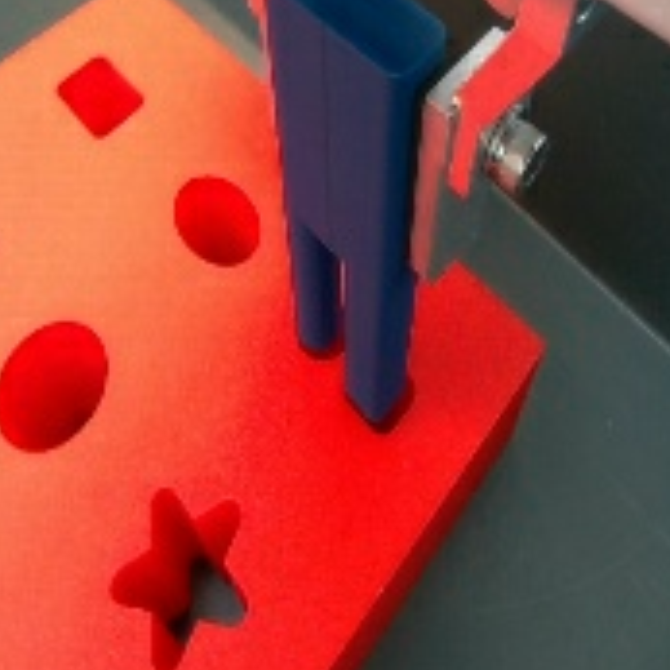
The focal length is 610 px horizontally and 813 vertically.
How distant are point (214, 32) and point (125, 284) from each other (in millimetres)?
172

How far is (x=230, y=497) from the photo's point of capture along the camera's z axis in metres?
0.176

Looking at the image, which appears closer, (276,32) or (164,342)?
(276,32)

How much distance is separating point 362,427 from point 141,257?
0.090 meters

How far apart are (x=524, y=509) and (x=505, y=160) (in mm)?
139

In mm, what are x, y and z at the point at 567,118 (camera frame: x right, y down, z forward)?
(97, -68, 247)

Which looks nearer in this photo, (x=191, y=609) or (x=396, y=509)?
(x=396, y=509)

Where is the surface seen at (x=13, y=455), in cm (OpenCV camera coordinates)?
(-9.6, 2.7, 18.2)

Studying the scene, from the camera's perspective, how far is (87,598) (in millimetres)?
166

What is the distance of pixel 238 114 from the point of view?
9.35 inches

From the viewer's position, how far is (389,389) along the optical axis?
0.561 feet

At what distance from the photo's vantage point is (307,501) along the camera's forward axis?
17.5 centimetres

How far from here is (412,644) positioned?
0.674 ft

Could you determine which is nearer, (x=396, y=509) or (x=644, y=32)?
(x=396, y=509)

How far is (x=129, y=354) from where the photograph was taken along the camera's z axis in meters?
0.195

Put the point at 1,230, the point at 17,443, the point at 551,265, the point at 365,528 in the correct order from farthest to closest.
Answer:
the point at 551,265 → the point at 1,230 → the point at 17,443 → the point at 365,528

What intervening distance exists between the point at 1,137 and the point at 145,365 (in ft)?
0.348

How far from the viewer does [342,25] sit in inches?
4.32

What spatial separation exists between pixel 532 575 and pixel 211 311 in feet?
0.427

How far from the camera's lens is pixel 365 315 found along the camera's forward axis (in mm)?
152

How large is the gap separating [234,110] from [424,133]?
0.471 feet

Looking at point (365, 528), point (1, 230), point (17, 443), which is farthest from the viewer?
point (1, 230)

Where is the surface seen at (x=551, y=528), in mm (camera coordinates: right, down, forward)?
(78, 52, 219)
